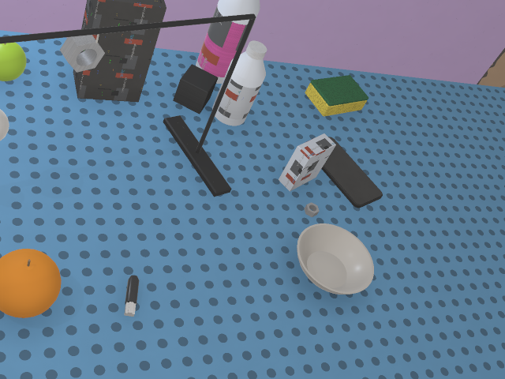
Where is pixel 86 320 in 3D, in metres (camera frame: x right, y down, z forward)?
(-0.197, 0.155, 0.769)

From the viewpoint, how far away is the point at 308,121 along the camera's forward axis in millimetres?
1165

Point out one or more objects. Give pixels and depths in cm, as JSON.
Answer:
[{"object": "phone", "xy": [350, 178], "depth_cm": 109.2}, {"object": "box", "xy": [306, 162], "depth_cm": 98.3}]

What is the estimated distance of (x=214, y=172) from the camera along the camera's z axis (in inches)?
38.73

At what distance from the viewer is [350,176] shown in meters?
1.094

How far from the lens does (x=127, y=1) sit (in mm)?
892

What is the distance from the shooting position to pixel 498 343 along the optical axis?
97.4 centimetres

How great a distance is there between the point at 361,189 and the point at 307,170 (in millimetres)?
124

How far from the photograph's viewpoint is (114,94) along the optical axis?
101.6cm

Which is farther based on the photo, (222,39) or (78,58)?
(222,39)

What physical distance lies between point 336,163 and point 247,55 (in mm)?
242

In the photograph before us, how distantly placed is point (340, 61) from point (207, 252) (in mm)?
1014

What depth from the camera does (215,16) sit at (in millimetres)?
1069

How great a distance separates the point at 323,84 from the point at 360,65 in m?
0.639

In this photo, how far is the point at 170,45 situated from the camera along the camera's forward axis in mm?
1569

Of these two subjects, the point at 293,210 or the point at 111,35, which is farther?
the point at 293,210

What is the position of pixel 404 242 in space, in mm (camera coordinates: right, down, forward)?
(245, 86, 1047)

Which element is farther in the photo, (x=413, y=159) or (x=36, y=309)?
(x=413, y=159)
